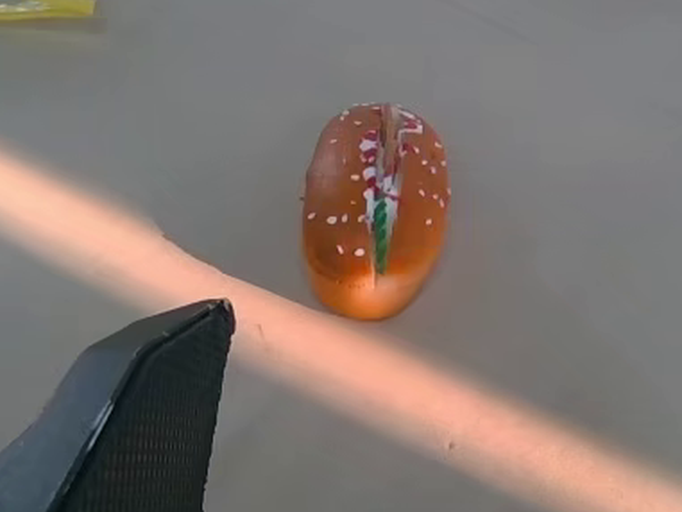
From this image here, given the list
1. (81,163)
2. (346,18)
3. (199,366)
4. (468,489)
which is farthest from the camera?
(346,18)

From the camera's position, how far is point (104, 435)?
67mm

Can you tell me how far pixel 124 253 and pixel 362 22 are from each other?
0.599 feet

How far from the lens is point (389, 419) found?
0.20m

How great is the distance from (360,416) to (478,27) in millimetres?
243

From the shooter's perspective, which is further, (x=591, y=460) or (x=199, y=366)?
(x=591, y=460)

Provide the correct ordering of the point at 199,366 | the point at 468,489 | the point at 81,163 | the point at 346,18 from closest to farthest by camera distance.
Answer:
the point at 199,366 → the point at 468,489 → the point at 81,163 → the point at 346,18

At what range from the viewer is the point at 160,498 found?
0.251 feet

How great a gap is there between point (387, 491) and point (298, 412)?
33 millimetres

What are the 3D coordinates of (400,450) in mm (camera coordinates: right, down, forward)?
(16, 53, 193)

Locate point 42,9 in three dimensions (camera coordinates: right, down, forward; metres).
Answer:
(-0.122, -0.101, 0.300)

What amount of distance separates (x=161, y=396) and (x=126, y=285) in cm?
15.2

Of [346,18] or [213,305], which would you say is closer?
[213,305]

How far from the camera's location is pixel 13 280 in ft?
0.72

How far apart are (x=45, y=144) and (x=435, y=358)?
160mm

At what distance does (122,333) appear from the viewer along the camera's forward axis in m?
0.09

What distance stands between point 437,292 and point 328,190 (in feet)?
0.17

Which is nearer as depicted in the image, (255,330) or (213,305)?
(213,305)

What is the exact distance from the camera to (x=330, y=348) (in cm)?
21.5

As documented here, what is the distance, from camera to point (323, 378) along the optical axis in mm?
207

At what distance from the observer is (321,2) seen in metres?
0.36

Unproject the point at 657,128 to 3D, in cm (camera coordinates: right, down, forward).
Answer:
(15.3, -6.2, 32.8)

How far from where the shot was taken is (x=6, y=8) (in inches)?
11.71
